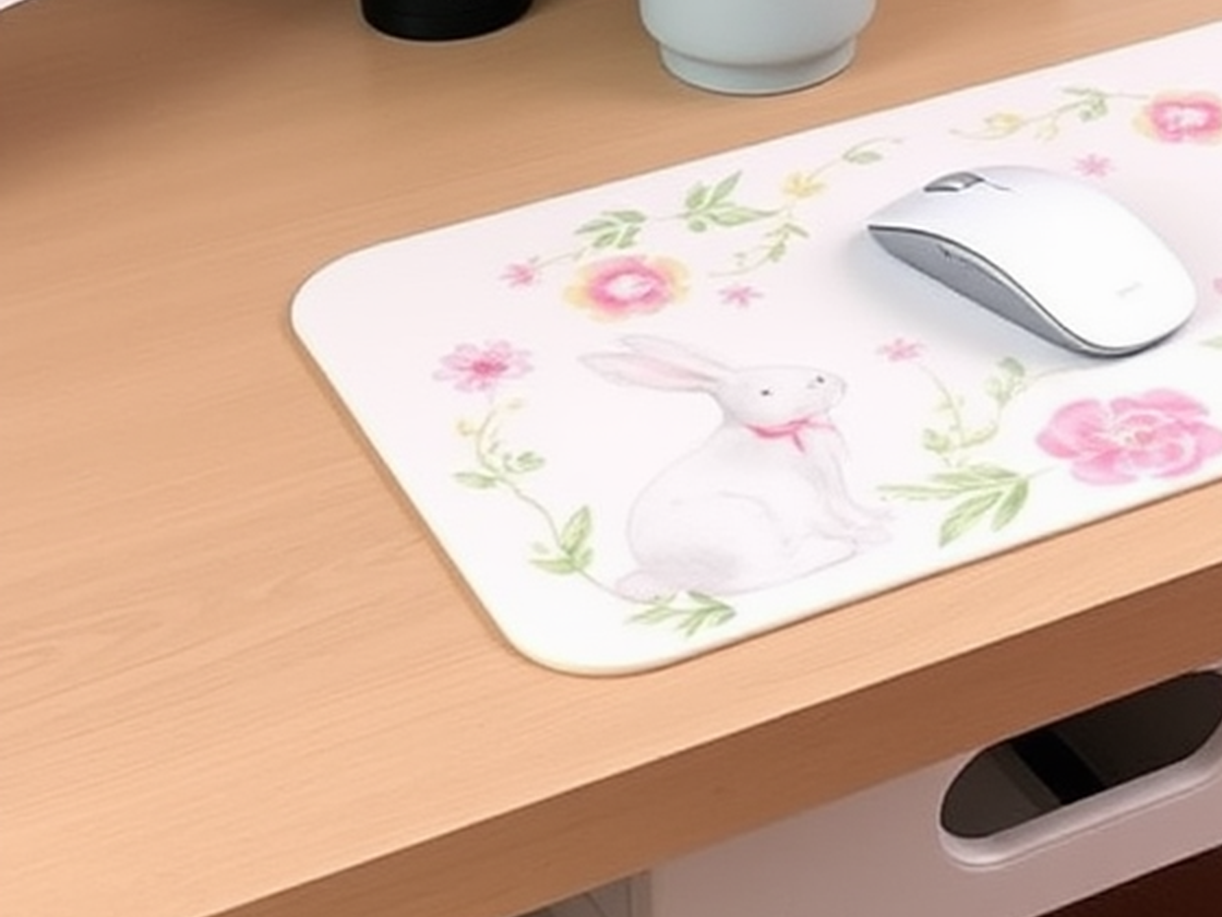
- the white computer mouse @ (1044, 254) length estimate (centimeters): 11.2
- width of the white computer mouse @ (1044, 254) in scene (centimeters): 5.3
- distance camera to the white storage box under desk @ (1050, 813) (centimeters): 166.9
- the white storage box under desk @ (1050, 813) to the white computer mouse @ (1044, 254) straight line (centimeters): 18.9
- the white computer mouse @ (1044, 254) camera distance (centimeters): 170.3
